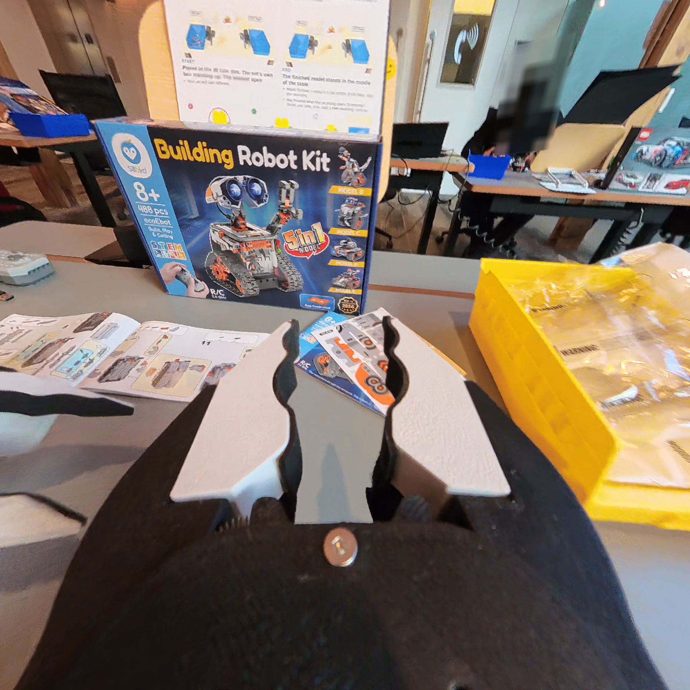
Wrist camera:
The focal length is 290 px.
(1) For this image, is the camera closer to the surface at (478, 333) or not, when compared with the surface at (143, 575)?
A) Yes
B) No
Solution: B
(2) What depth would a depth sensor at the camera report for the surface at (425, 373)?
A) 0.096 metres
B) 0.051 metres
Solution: A
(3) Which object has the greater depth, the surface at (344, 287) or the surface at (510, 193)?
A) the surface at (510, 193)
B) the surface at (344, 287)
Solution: A
